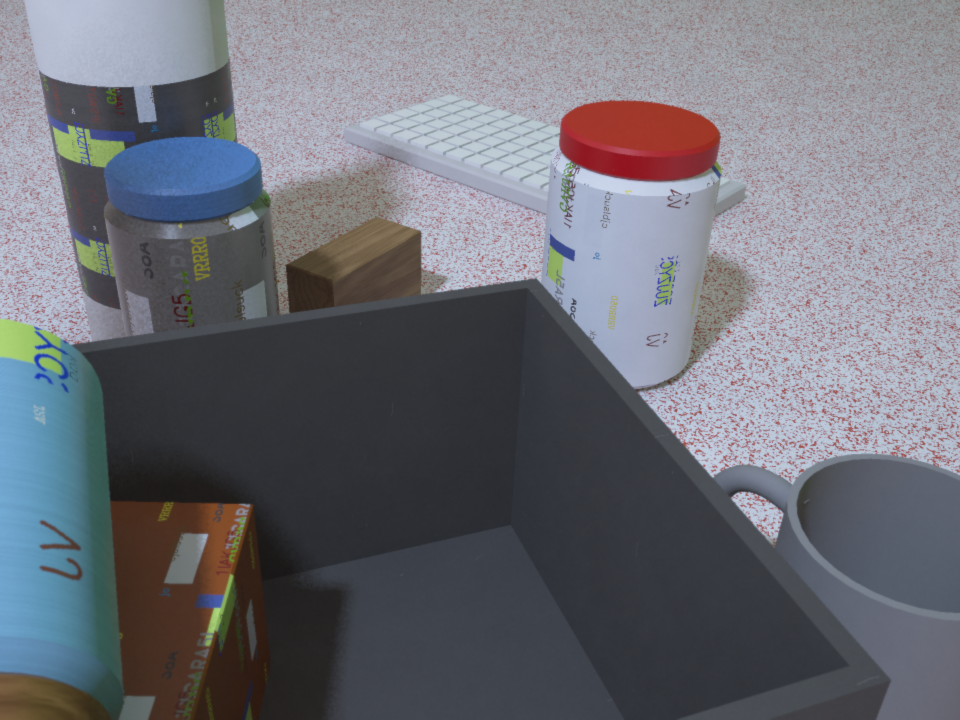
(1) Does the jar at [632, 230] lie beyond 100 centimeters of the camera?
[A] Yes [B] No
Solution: [B] No
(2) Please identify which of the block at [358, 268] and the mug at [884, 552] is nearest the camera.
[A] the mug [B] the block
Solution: [A] the mug
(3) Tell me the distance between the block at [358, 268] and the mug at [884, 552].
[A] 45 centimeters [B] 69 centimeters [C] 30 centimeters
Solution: [C] 30 centimeters
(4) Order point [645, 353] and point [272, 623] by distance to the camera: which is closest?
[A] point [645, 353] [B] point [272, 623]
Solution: [B] point [272, 623]
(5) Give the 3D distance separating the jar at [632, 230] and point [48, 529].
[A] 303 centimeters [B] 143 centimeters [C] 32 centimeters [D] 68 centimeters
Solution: [C] 32 centimeters
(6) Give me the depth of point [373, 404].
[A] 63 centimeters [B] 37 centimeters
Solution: [B] 37 centimeters
